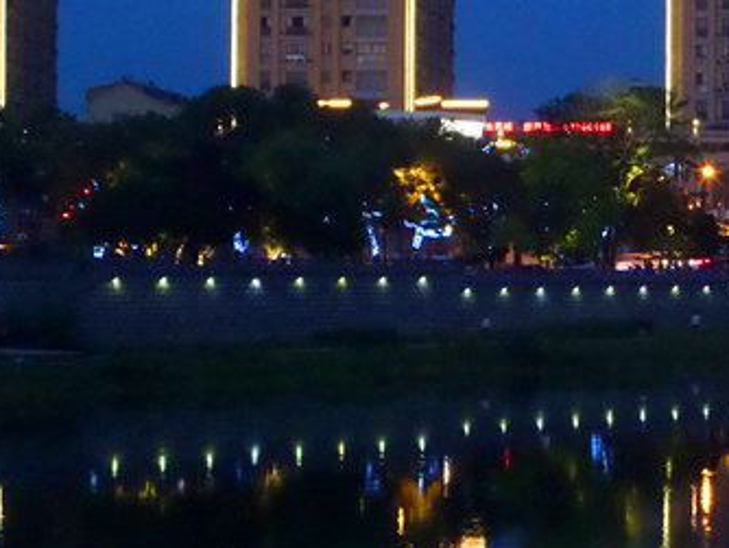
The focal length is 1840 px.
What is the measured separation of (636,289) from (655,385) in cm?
1159

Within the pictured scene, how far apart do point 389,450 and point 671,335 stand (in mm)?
27418

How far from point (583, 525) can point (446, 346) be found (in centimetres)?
2816

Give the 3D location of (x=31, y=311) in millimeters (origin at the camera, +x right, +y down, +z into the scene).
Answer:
(-10145, 1128, 57611)

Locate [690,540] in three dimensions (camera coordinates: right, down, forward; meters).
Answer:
(5.83, 4.77, 32.72)

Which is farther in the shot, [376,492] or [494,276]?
[494,276]

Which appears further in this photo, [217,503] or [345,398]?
[345,398]

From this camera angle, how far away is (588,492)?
3887 cm

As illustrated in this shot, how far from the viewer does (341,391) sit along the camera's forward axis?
55415mm

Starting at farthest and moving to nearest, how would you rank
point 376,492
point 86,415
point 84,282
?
point 84,282, point 86,415, point 376,492

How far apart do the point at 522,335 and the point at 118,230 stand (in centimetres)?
1865

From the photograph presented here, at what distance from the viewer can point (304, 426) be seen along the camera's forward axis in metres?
49.5

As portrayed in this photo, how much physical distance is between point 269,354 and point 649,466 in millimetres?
18172

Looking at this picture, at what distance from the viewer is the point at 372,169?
73.8 meters

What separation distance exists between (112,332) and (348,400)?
9015 mm

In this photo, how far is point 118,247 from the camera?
79074mm

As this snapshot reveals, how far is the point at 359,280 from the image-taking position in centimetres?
6497

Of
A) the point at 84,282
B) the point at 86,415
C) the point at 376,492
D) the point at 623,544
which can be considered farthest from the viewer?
the point at 84,282

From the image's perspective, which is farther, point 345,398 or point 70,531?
point 345,398

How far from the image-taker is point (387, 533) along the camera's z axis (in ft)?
110

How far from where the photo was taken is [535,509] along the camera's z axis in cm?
3669

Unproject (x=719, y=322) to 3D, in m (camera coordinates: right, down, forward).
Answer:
(14.51, 1.98, 74.70)

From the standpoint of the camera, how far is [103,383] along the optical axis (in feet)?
172
